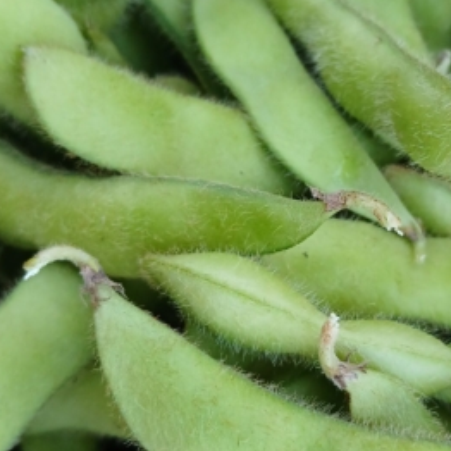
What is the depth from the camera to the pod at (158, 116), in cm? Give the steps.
Opposite edges: (25, 87), (297, 184)
Real size across the line of sight ≈ 5.1 cm
Size in pixels = √((297 - 25)² + (184 - 87)²) = 289 px
Focal length ≈ 610 px
Distance = focal length · real size / size in pixels = 610 · 5.1 / 289 = 10.8 cm
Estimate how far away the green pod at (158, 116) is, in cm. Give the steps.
Opposite edges: (25, 85), (297, 183)
Real size across the line of sight ≈ 5.1 cm
Size in pixels = √((297 - 25)² + (183 - 85)²) = 289 px
Distance = focal length · real size / size in pixels = 610 · 5.1 / 289 = 10.8 cm
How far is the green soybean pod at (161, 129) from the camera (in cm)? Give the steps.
Opposite edges: (25, 85), (299, 184)
Real size across the line of sight ≈ 5.2 cm
Size in pixels = √((299 - 25)² + (184 - 85)²) = 291 px
Distance = focal length · real size / size in pixels = 610 · 5.2 / 291 = 10.9 cm
